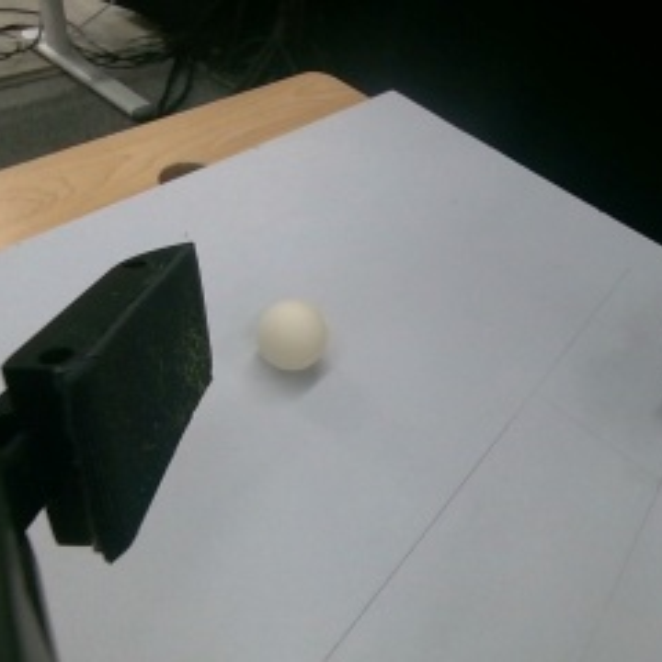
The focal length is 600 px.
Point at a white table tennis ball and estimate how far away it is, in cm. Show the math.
Location: (291, 326)
Edge pixels: (257, 333), (326, 333)
Span in the image = 326 - 257 = 69 px
True span ≈ 3.8 cm
Distance = focal length · true span / span in the image = 600 · 3.8 / 69 = 33.0 cm
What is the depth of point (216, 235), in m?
0.415
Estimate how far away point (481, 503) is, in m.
0.320
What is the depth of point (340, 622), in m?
0.262
